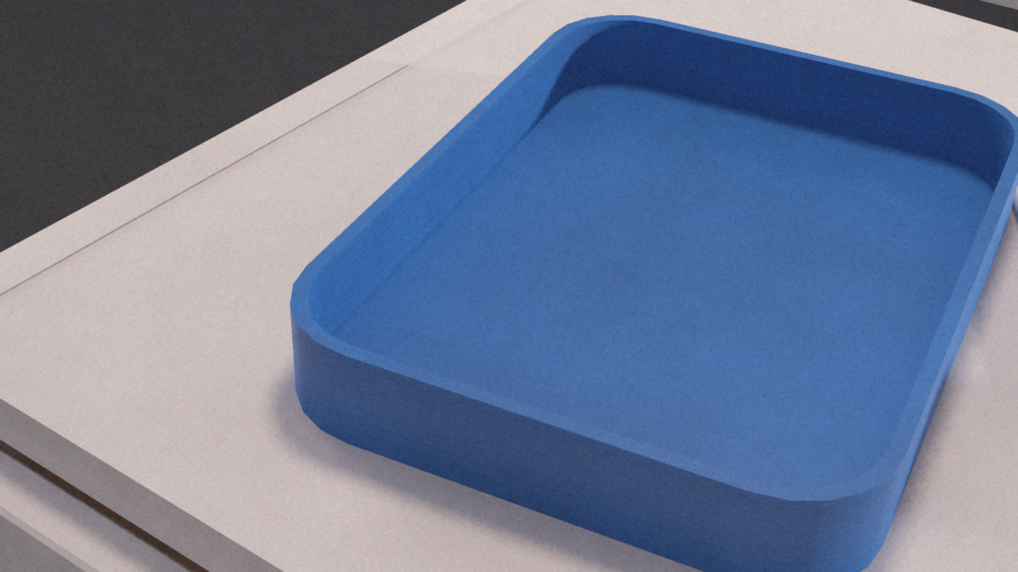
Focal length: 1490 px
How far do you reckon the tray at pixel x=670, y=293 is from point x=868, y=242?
52 mm

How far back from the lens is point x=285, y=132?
377 mm

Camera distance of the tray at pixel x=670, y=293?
321 mm

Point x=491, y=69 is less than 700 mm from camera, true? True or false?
true

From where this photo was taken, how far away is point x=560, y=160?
365 mm

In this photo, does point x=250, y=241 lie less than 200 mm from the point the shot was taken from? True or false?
false

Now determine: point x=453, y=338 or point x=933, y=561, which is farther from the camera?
point x=453, y=338

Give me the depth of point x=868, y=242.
339 mm

